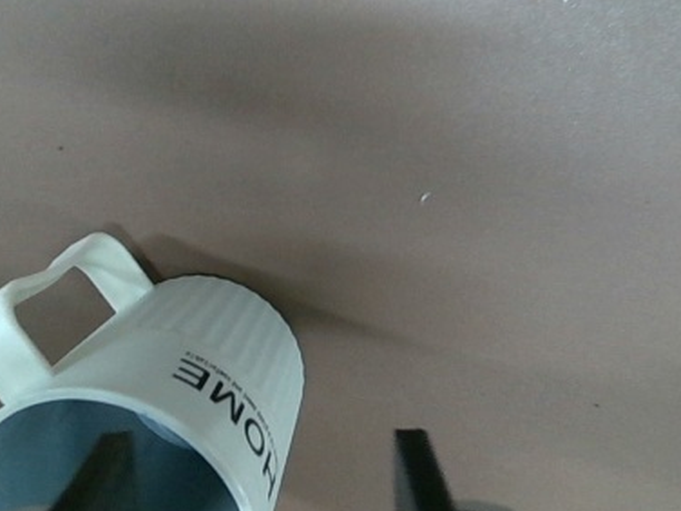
### Which side of the cup located at (191, 368) would I tap, left or right as seen in the image, to move it closer to the handle located at (2, 354)?
right

### Which horizontal direction in the camera image points from the cup located at (191, 368) toward the handle located at (2, 354): right or left?
left

